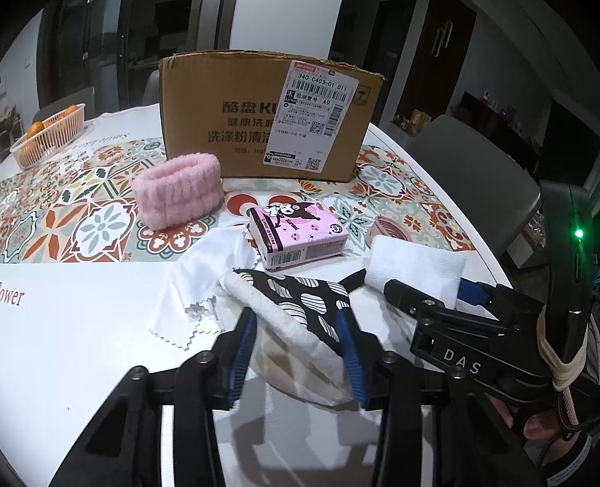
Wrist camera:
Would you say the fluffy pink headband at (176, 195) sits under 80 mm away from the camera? No
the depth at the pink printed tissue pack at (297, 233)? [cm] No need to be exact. The camera is 18 cm from the pink printed tissue pack at (297, 233).
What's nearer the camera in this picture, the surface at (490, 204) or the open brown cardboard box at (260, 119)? I'd say the open brown cardboard box at (260, 119).
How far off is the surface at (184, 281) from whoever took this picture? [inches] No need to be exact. Roughly 6 in.
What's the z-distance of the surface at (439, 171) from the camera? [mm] About 440 mm from the camera.
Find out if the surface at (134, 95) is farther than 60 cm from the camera Yes
